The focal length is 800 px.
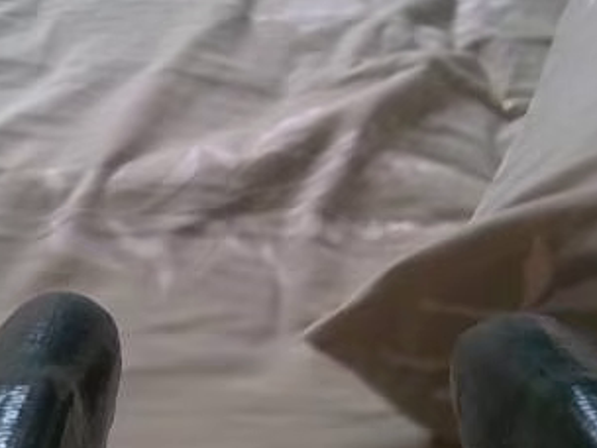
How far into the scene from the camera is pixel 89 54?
47.4 cm

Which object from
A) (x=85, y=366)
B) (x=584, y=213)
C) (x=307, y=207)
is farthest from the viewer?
(x=307, y=207)

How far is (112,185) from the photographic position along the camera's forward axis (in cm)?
39.4

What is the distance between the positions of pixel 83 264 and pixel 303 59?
0.21 m

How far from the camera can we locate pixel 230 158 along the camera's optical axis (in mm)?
419

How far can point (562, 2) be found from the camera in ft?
1.95

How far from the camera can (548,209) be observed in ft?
0.92

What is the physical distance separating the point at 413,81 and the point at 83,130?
19.4 centimetres

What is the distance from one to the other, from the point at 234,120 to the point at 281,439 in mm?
199

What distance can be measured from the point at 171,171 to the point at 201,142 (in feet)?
0.10

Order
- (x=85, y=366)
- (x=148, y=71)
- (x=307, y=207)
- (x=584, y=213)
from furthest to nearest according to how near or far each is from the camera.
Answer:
(x=148, y=71), (x=307, y=207), (x=584, y=213), (x=85, y=366)

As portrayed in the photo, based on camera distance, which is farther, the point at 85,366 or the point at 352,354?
the point at 352,354

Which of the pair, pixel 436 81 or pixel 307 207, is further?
pixel 436 81

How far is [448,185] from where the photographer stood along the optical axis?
438mm

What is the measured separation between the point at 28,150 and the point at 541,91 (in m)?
0.28

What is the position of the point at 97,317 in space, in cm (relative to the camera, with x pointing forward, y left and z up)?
(9.3, 2.4, -1.1)

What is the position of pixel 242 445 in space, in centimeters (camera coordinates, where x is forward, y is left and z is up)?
(30.8, 2.2, -8.9)

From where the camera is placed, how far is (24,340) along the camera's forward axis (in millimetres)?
81

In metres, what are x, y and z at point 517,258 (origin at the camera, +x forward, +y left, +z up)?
(0.280, -0.075, -0.012)

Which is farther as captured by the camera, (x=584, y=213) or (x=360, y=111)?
(x=360, y=111)

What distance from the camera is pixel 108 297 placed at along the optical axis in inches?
13.71

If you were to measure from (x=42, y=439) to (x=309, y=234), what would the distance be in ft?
1.09

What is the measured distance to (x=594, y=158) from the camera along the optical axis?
0.31 m
